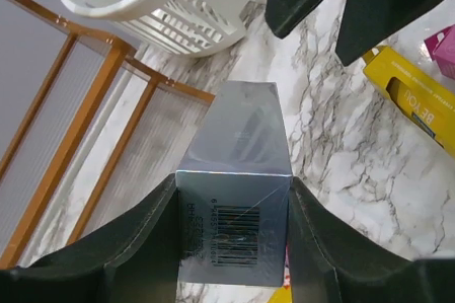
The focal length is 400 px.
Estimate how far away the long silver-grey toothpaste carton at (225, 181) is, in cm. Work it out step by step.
Physical size ~ 3.6 cm
Opposite edges: (176, 179), (288, 185)
Apparent size = sqrt((288 - 176)**2 + (185 - 179)**2) = 112 px
Distance = focal length * physical size / apparent size = 400 * 3.6 / 112 = 12.9 cm
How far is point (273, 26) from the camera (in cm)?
18.3
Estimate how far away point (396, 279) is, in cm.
3.8
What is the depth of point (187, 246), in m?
0.131
